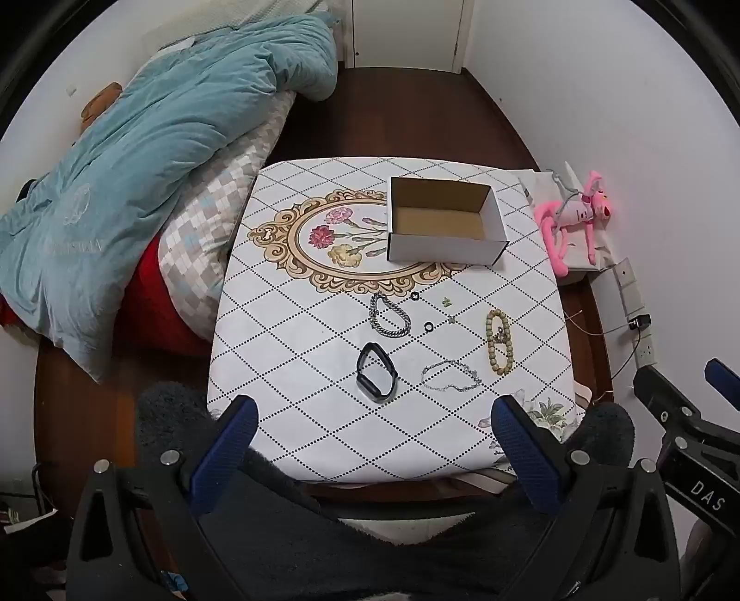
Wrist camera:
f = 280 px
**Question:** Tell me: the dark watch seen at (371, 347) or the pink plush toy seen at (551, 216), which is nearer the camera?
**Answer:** The dark watch

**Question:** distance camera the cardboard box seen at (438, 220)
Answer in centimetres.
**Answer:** Around 46.6cm

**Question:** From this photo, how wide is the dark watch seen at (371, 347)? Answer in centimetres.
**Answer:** Around 6.7cm

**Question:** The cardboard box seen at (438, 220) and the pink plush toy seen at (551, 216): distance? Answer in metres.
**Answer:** Around 0.609m

